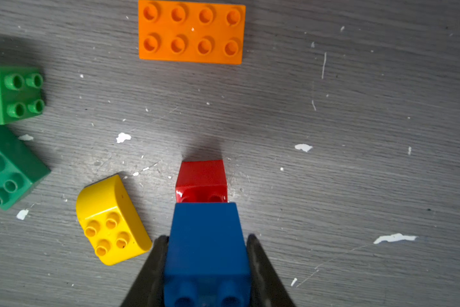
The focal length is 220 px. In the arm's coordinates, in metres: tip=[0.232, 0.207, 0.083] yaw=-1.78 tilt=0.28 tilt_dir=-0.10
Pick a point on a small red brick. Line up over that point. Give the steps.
Small red brick: at (202, 177)
Where the gripper would land: (210, 245)
Gap right in the image ≈ -0.007 m
Gap up in the image ≈ 0.010 m
Image right, in the arm's axes = (cos(yaw), sin(yaw)) = (cos(-1.78), sin(-1.78)) = (-0.208, -0.978)
Image up, in the arm's axes = (-sin(yaw), cos(yaw)) = (0.978, -0.208)
Move = gap right * image right + gap up * image up = -0.007 * (-0.208, -0.978) + 0.010 * (0.978, -0.208) = (0.011, 0.005) m
New position = tip + move = (0.232, 0.207) + (0.011, 0.005) = (0.243, 0.212) m
Distance to move = sqrt(0.011^2 + 0.005^2) = 0.012 m
Lined up before the move (within 0.02 m)? 0.012 < 0.02, so yes
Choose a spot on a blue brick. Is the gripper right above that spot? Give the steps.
Blue brick: at (206, 221)
Where the gripper would land: (210, 245)
Gap right in the image ≈ -0.002 m
Gap up in the image ≈ 0.010 m
Image right, in the arm's axes = (cos(yaw), sin(yaw)) = (cos(-1.78), sin(-1.78)) = (-0.208, -0.978)
Image up, in the arm's axes = (-sin(yaw), cos(yaw)) = (0.978, -0.208)
Move = gap right * image right + gap up * image up = -0.002 * (-0.208, -0.978) + 0.010 * (0.978, -0.208) = (0.010, 0.000) m
New position = tip + move = (0.232, 0.207) + (0.010, 0.000) = (0.242, 0.207) m
Distance to move = sqrt(0.010^2 + 0.000^2) = 0.010 m
Lined up (within 0.02 m)? 0.010 < 0.02, so yes
